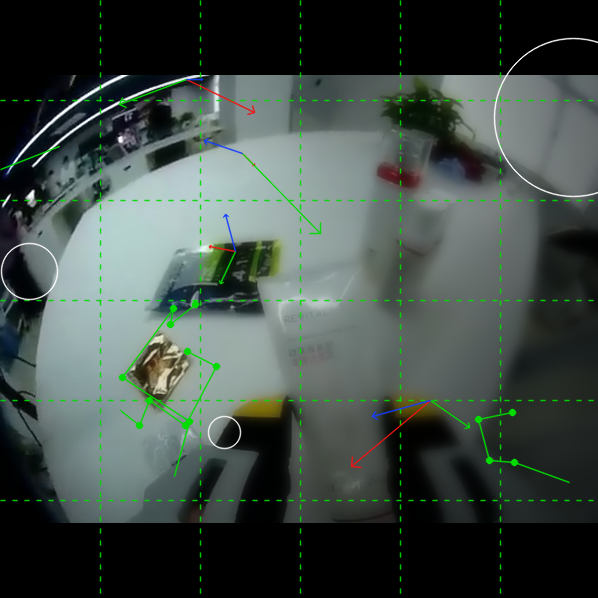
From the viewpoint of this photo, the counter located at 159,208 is 41.4 centimeters away.
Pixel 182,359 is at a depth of 19.4 centimeters.
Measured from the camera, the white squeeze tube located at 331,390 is 9.3 centimeters away.
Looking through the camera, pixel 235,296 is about 24.0 centimeters away.
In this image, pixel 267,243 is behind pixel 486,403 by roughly 15.3 centimeters.
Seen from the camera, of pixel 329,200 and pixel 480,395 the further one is pixel 329,200.
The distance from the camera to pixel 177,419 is 15.6 centimeters.
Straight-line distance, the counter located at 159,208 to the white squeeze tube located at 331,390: 52.5 centimeters.
